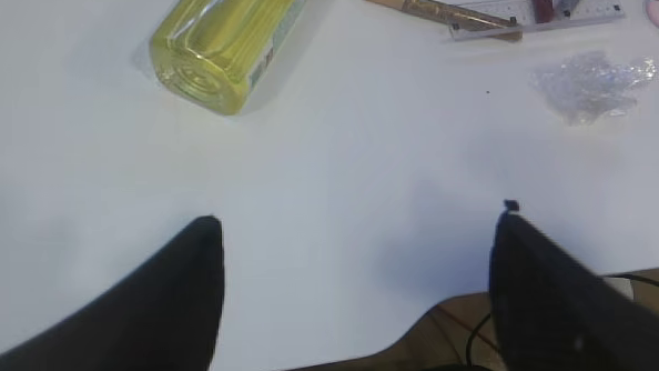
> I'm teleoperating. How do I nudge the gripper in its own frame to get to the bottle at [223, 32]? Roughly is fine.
8 centimeters left, then 0 centimeters up, then 21 centimeters forward
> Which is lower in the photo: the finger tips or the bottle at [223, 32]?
the finger tips
